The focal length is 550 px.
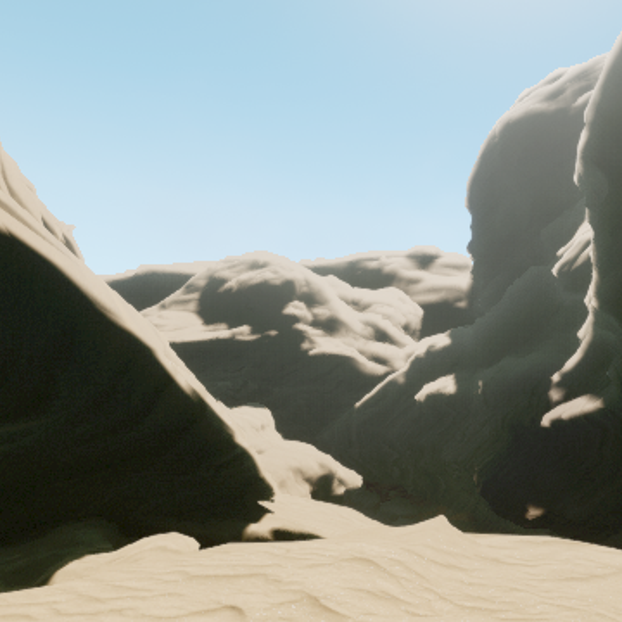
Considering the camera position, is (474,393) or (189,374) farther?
(474,393)

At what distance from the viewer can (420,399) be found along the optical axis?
5379 centimetres

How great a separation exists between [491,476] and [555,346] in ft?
40.3

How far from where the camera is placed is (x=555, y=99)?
7302 centimetres

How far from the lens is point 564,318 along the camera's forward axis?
45.5 meters

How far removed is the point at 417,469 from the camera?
53.0 m

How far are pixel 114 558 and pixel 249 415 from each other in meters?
42.8

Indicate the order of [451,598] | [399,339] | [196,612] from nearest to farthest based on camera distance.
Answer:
[196,612], [451,598], [399,339]

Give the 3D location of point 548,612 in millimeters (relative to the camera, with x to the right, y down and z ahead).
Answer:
(1636, 2075, 3483)

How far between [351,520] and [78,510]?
8.92 metres

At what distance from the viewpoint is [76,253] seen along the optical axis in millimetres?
16124

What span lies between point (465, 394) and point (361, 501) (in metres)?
16.8

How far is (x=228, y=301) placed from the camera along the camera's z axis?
6320 centimetres

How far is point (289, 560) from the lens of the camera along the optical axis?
4048 mm

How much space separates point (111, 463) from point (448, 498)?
43.1 m

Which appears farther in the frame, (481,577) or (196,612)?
(481,577)

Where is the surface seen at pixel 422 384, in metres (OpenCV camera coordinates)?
(12.37, 8.13, 58.60)

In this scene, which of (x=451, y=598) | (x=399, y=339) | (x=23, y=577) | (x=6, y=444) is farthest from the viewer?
(x=399, y=339)

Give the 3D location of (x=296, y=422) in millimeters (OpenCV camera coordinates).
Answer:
(-1468, 14472, 70528)

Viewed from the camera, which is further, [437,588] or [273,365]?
[273,365]

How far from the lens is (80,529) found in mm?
12113

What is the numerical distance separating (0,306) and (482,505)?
4273cm

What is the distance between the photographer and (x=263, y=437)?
49.7 meters
